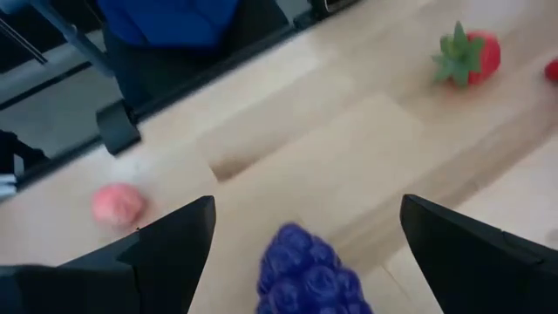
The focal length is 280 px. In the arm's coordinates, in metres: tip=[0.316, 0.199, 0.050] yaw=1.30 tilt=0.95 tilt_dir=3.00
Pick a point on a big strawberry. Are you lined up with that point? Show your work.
Big strawberry: at (467, 60)
Where the gripper would land if lowered straight down: (311, 225)
Offset right in the image ≈ 0.101 m
Offset up in the image ≈ 0.100 m
Image right, in the arm's axes = (cos(yaw), sin(yaw)) = (cos(1.30), sin(1.30)) = (0.267, 0.964)
Image up, in the arm's axes = (-sin(yaw), cos(yaw)) = (-0.964, 0.267)
Move = offset right × image right + offset up × image up = 0.101 × (0.267, 0.964) + 0.100 × (-0.964, 0.267) = (-0.069, 0.124) m
Target = tip + move = (0.316, 0.199) + (-0.069, 0.124) = (0.247, 0.323) m
Length of the move = √((-0.069)² + 0.124²) = 0.142 m
Lined up (within 0.02 m)? 0.142 ≥ 0.02, so no
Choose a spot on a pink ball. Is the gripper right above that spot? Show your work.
Pink ball: at (119, 201)
Where the gripper would land if lowered straight down: (311, 225)
Offset right in the image ≈ -0.115 m
Offset up in the image ≈ 0.025 m
Image right, in the arm's axes = (cos(yaw), sin(yaw)) = (cos(1.30), sin(1.30)) = (0.267, 0.964)
Image up, in the arm's axes = (-sin(yaw), cos(yaw)) = (-0.964, 0.267)
Move = offset right × image right + offset up × image up = -0.115 × (0.267, 0.964) + 0.025 × (-0.964, 0.267) = (-0.055, -0.104) m
Target = tip + move = (0.316, 0.199) + (-0.055, -0.104) = (0.261, 0.095) m
Length of the move = √((-0.055)² + (-0.104)²) = 0.118 m
Lined up (within 0.02 m)? 0.118 ≥ 0.02, so no
